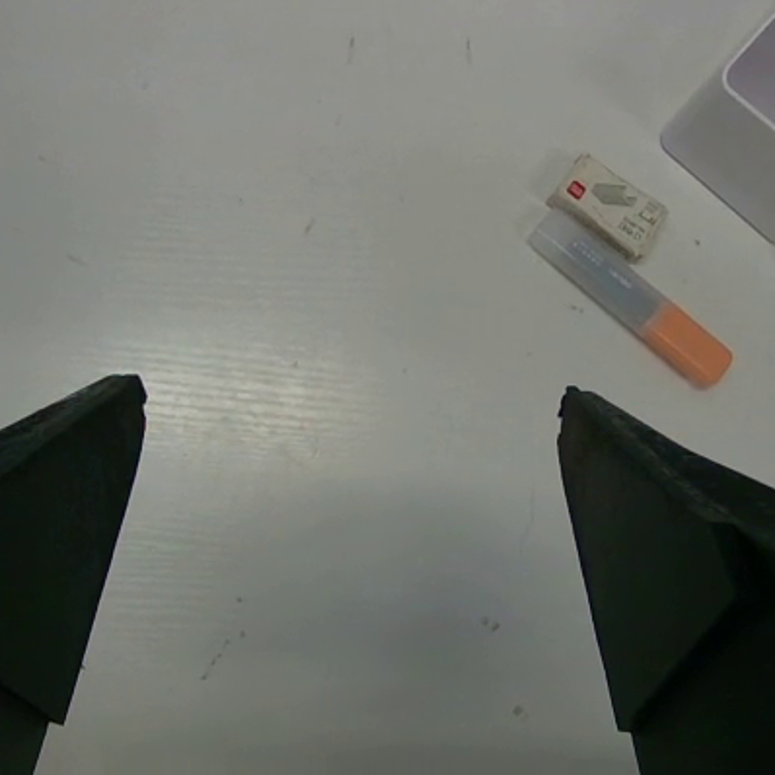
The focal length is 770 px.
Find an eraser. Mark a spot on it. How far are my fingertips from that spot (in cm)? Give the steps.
Where the fingertips would meet: at (346, 400), depth ~ 14.9 cm
Eraser: at (596, 195), depth ~ 38.8 cm
Forward = object depth - fingertip depth = 38.8 - 14.9 = 23.9 cm
Right of the fingertips ~ 11.7 cm
Down from the fingertips ~ -7.7 cm
Distance = sqrt(forward**2 + right**2 + down**2) = sqrt(23.9**2 + 11.7**2 + (-7.7)**2) = 27.7 cm
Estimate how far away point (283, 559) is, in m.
0.357
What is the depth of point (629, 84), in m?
0.419
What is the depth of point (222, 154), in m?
0.394
